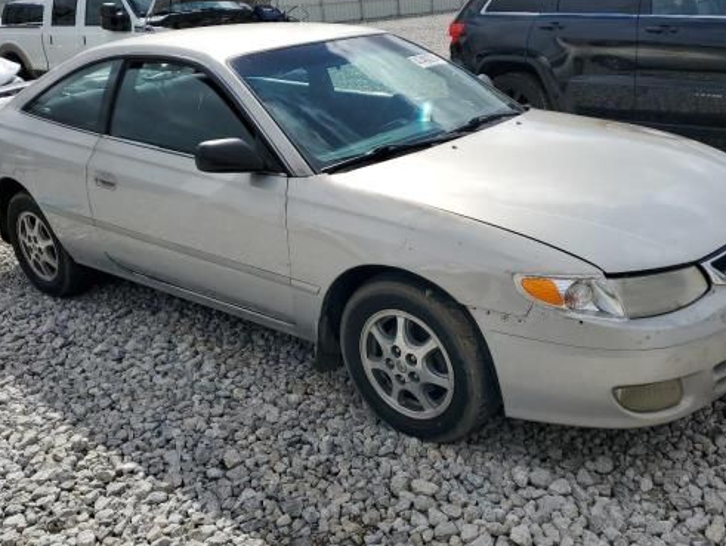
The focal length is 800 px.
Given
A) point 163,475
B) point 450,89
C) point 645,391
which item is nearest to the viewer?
point 645,391

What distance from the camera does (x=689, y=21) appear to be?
604cm

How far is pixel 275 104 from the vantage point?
3422 millimetres

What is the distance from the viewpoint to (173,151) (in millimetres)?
3702

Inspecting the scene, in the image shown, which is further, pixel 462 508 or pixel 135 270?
pixel 135 270

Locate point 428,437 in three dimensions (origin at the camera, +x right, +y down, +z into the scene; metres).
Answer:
(0.25, 0.63, 3.09)

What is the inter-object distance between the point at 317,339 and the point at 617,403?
1.23 m

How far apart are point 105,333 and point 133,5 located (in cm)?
658

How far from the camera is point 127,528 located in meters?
2.87

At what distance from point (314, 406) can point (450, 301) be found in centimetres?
96

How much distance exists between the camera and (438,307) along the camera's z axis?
9.30 ft

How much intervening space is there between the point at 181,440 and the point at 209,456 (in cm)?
19

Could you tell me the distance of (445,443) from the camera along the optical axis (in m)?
3.08

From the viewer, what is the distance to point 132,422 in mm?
3515

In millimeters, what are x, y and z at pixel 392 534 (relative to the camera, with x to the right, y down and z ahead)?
(100, 878, 2723)

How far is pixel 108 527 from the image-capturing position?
2.89 m

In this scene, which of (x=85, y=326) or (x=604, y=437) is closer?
(x=604, y=437)

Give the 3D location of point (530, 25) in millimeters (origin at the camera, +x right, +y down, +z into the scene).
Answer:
(1468, -2170, 6915)

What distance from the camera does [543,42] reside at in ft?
22.3

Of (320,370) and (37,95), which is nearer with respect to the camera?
(320,370)

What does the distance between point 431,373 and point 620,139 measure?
56.8 inches

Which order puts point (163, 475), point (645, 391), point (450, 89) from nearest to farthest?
point (645, 391) → point (163, 475) → point (450, 89)

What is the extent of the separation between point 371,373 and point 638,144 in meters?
1.56
